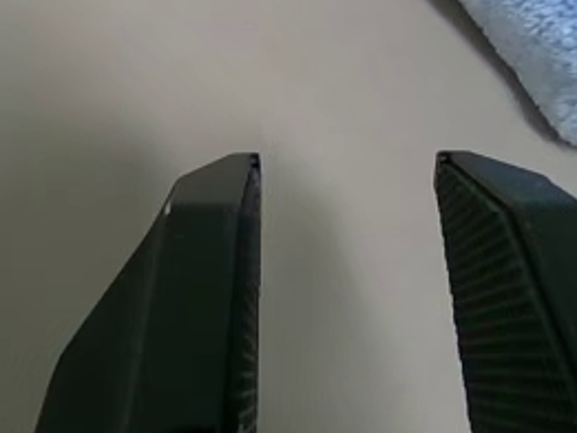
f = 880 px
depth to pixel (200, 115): 14.1 cm
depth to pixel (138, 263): 7.7 cm
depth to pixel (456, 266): 9.2 cm
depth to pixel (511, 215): 7.9 cm
